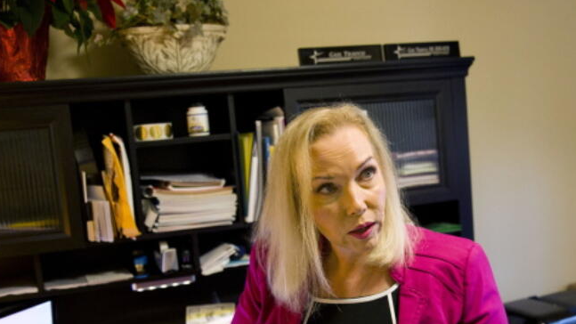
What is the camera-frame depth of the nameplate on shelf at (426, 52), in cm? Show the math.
Opposite edges: (383, 52), (460, 49)
True size across the line of sight ~ 26.8 cm
Size in the image = sqrt((460 - 383)**2 + (52 - 49)**2) = 77 px
Focal length ~ 760 px
Distance = focal length * true size / size in the image = 760 * 26.8 / 77 = 264.5 cm
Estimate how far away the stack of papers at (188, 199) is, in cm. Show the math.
Opposite edges: (141, 204), (237, 200)
True size across the line of sight ~ 30.2 cm
Size in the image = sqrt((237 - 141)**2 + (204 - 200)**2) = 96 px
Distance = focal length * true size / size in the image = 760 * 30.2 / 96 = 239.1 cm
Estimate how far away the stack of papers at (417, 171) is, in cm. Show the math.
Opposite edges: (397, 171), (440, 166)
True size across the line of sight ~ 14.8 cm
Size in the image = sqrt((440 - 397)**2 + (171 - 166)**2) = 43 px
Distance = focal length * true size / size in the image = 760 * 14.8 / 43 = 261.6 cm
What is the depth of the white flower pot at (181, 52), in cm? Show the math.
Opposite edges: (122, 40), (226, 35)
True size across the line of sight ~ 31.5 cm
Size in the image = sqrt((226 - 122)**2 + (40 - 35)**2) = 104 px
Distance = focal length * true size / size in the image = 760 * 31.5 / 104 = 230.2 cm
